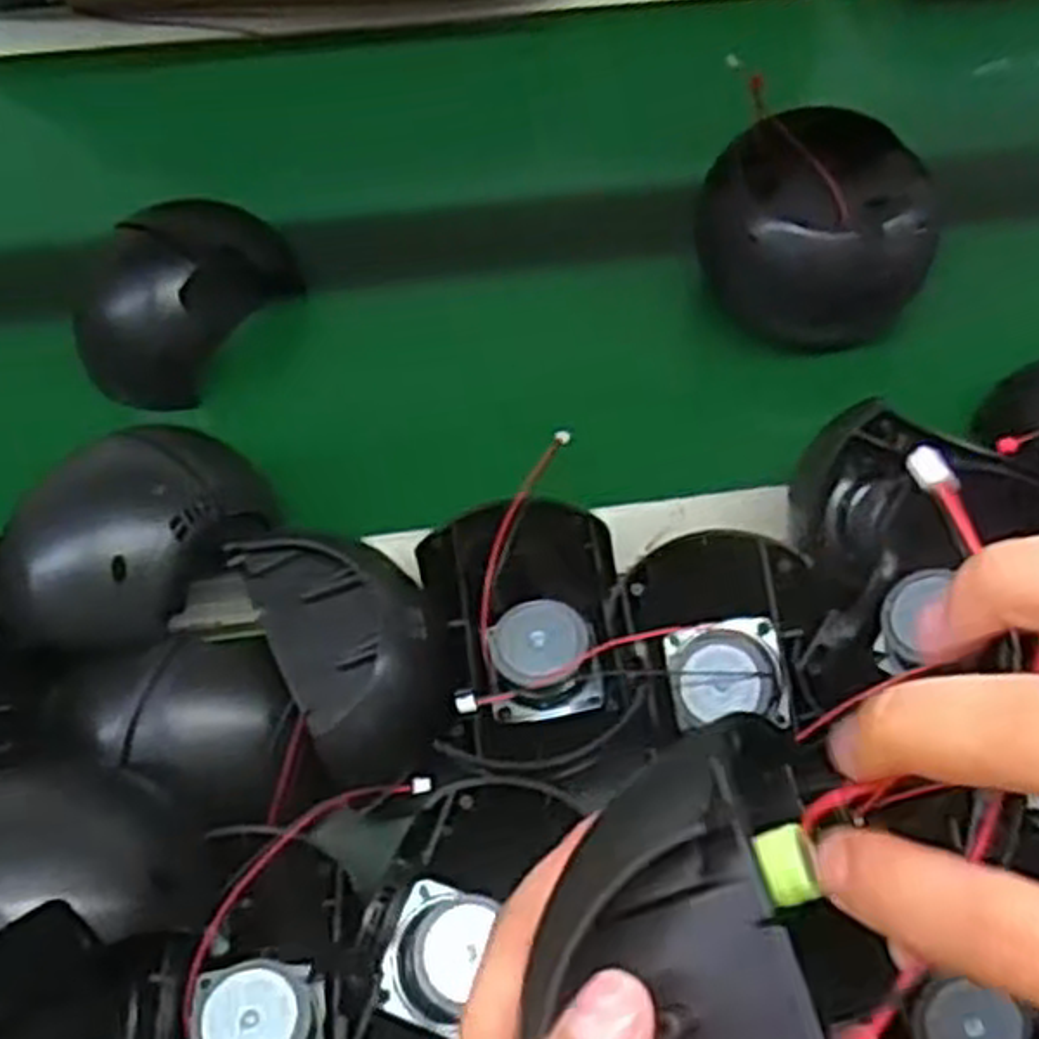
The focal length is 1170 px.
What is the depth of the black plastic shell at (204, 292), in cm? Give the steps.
Endpoints: (266, 221), (102, 394)
Actual size: about 13.2 cm
Size in the image = sqrt((266 - 102)^2 + (394 - 221)^2) = 238 px
Depth = focal length * actual size / size in the image = 1170 * 13.2 / 238 = 64.9 cm
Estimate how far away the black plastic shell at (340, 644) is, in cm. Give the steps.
Endpoints: (290, 533), (402, 779)
Actual size: about 11.8 cm
Size in the image = sqrt((402 - 290)^2 + (779 - 533)^2) = 270 px
Depth = focal length * actual size / size in the image = 1170 * 11.8 / 270 = 51.1 cm
